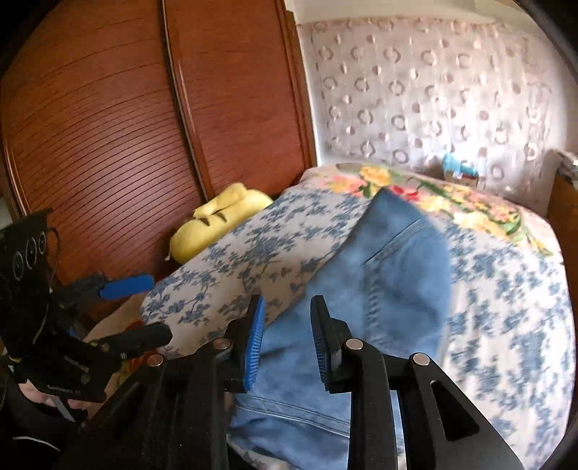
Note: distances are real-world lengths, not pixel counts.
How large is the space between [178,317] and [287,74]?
1.172 m

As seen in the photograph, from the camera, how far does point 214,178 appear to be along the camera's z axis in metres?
0.804

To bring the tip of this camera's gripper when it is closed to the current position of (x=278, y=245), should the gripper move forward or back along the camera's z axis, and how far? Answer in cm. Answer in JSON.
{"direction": "forward", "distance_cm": 24.7}

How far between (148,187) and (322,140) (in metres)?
1.954

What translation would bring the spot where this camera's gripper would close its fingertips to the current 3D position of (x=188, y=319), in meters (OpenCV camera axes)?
(-0.136, 0.062, 0.148)

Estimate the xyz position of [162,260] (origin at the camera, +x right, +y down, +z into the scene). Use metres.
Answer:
(-0.436, 0.051, 0.708)

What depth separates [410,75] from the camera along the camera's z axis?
1231 mm

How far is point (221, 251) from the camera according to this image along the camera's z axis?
392 millimetres

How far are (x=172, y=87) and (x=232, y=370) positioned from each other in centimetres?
81.8

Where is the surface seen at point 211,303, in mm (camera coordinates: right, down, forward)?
(-105, 78, 296)

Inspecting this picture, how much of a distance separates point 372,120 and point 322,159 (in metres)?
0.737

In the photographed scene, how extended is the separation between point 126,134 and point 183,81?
0.881 feet

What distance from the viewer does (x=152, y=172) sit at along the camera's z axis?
59.9 cm

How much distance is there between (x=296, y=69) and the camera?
0.945m

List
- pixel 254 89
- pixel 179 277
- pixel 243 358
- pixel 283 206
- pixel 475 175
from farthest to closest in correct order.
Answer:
1. pixel 475 175
2. pixel 254 89
3. pixel 283 206
4. pixel 179 277
5. pixel 243 358

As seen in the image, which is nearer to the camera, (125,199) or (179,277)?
(179,277)

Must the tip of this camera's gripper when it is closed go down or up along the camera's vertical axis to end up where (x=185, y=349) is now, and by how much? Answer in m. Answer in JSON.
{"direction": "down", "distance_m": 0.088}

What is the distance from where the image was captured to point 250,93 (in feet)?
2.619

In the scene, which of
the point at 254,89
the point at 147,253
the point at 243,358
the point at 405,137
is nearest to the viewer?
the point at 243,358

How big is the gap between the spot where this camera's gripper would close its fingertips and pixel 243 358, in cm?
6.0

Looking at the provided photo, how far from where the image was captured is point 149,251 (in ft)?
2.156

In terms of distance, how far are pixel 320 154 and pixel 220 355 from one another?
244.7cm

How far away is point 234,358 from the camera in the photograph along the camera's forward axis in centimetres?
7.3

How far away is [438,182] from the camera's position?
114.6 centimetres

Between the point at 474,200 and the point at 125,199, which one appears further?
the point at 474,200

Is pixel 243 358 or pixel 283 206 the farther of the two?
pixel 283 206

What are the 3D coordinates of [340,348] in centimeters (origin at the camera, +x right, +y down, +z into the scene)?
(1.9, 3.8, 7.6)
